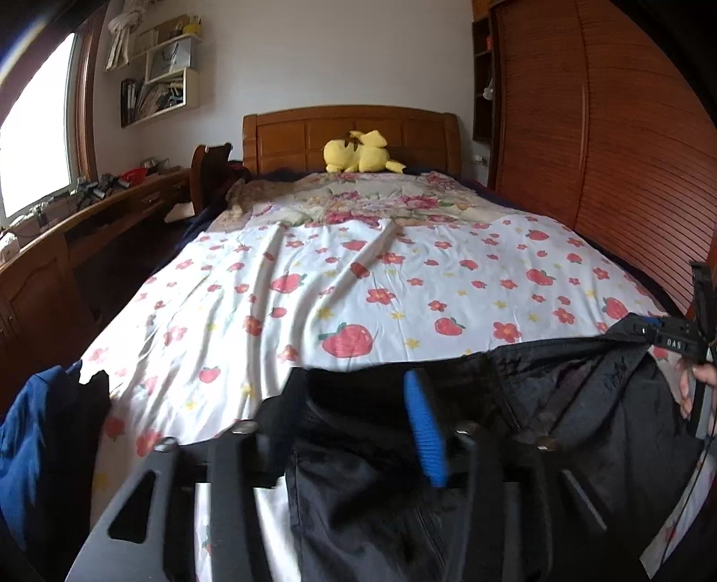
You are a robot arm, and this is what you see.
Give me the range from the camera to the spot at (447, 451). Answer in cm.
7.1 cm
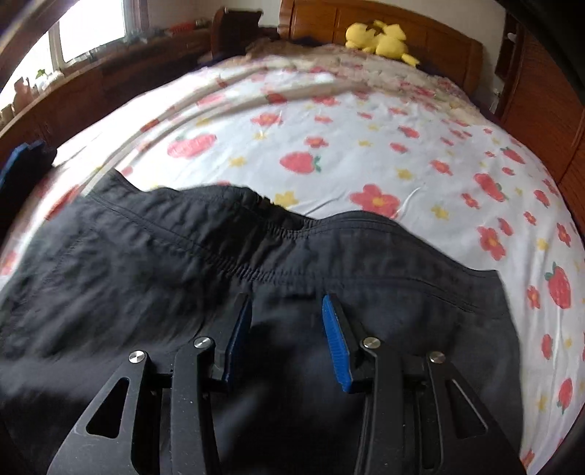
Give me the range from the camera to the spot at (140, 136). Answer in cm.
30.9 cm
